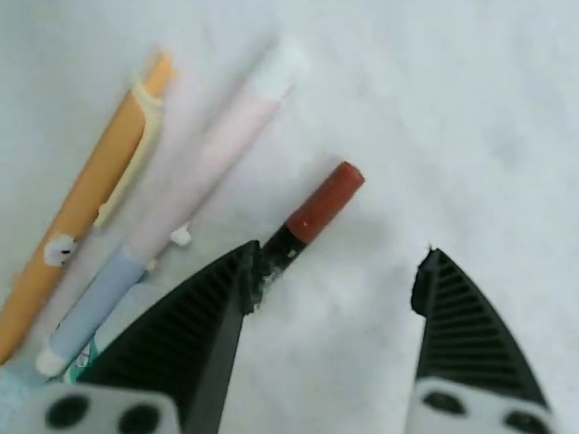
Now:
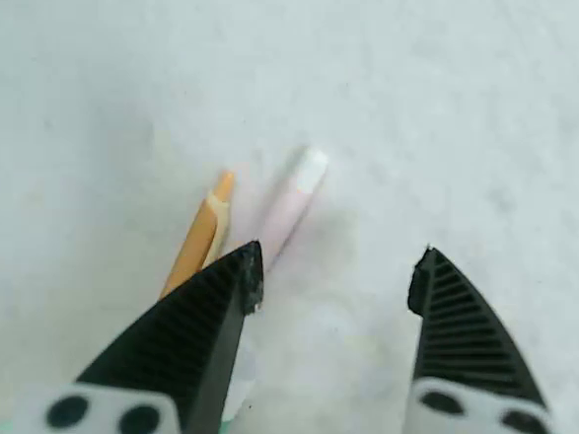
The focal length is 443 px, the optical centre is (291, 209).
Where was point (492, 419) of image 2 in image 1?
on the gripper
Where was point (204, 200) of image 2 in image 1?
[129, 91]
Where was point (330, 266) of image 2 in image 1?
[285, 194]
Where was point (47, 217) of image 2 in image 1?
out of view
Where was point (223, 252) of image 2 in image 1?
[151, 158]
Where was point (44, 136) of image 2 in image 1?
out of view
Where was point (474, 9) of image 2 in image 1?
out of view
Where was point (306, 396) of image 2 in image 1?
hidden
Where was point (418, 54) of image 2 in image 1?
out of view
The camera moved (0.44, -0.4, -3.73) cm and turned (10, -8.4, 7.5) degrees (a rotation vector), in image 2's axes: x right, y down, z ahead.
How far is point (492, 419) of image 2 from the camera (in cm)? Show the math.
Match in image 1: it moves with the camera, so can't triangulate
Depth by eye: about 7.2 cm
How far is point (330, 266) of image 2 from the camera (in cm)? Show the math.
Match in image 1: (285, 194)
Lens distortion: small
With the camera's turn undone = (285, 194) rotated by (-10, 8.4, -7.5) degrees = (354, 268)
Shift in x = 354 - 330 = 24 px
Pixels from centre = 354 - 291 = 63 px
Depth = (focal length * move right - pixels from centre * move ahead) / shift = (443 * 0.44 - 63 * (-3.73)) / 24 = (194.92 - (-234.99)) / 24 = 429.91 / 24 = 17.9 cm
